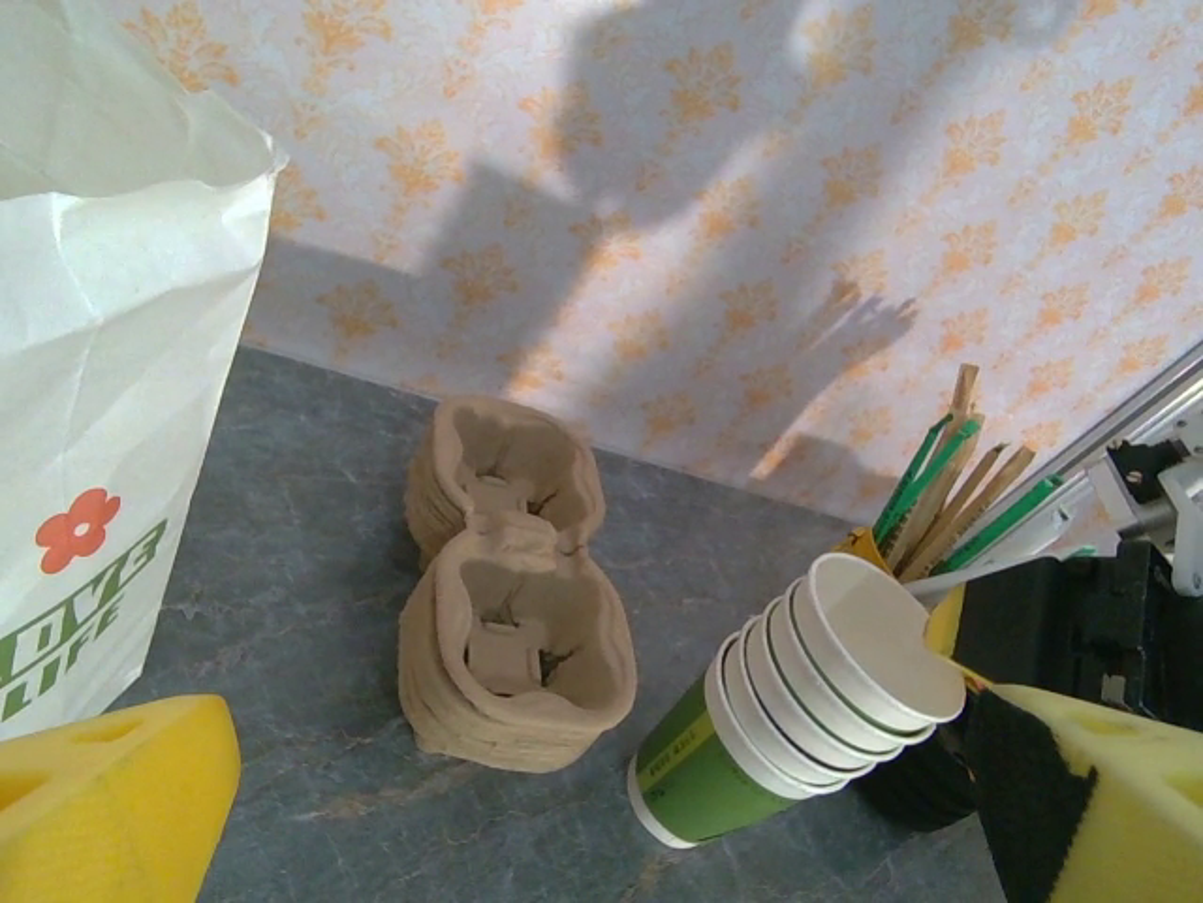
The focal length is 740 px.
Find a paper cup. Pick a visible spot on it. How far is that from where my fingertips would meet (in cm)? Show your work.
Where the fingertips would meet: at (601, 727), depth: about 9.4 cm
Paper cup: at (858, 621), depth: about 33.1 cm
Ahead = object depth - fingertip depth = 33.1 - 9.4 = 23.7 cm
Right of the fingertips: about 11.8 cm
Down from the fingertips: about 4.1 cm
Distance = sqrt(ahead^2 + right^2 + down^2) = sqrt(23.7^2 + 11.8^2 + 4.1^2) = 26.8 cm
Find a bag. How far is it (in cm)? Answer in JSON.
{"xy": [123, 414], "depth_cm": 18.7}
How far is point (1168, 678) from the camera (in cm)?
25.7
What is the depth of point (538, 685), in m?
0.38
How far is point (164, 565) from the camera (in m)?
0.27
